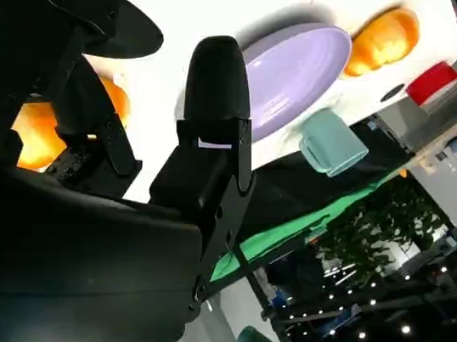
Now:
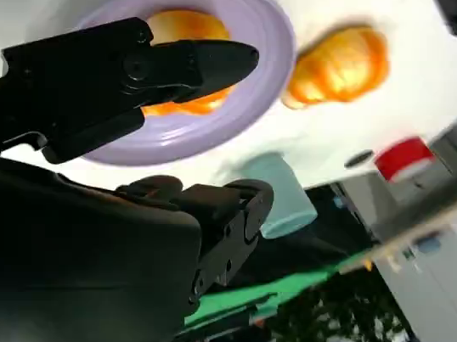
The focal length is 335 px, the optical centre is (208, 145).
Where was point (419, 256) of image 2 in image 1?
[452, 156]
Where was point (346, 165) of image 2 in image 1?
[381, 100]
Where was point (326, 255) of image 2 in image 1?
[368, 174]
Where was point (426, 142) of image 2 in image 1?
[451, 63]
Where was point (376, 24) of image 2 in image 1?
[406, 3]
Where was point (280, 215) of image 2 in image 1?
[341, 159]
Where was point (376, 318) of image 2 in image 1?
[416, 219]
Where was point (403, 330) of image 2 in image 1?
[443, 224]
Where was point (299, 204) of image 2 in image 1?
[354, 147]
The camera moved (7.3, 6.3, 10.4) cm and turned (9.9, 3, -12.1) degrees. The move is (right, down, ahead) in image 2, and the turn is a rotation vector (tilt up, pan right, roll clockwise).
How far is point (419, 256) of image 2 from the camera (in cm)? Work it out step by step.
Match in image 1: (452, 156)
Lens distortion: small
Without the rotation = (452, 156) rotated by (-9.9, -3, 12.1) degrees = (420, 263)
Disparity in y = 263 - 256 = 7 px, too small to triangulate
Estimated depth ≈ 210.2 cm
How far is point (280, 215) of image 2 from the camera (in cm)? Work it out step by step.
Match in image 1: (341, 159)
Lens distortion: small
Without the rotation = (341, 159) rotated by (-9.9, -3, 12.1) degrees = (313, 243)
Disparity in x = 313 - 280 = 33 px
Pixels from centre = 313 - 208 = 105 px
Depth = (focal length × move right - pixels from centre × move ahead) / disparity = (335 × 7.3 - 105 × 10.4) / 33 = (2445.5 - 1092) / 33 = 1353.5 / 33 = 41.0 cm
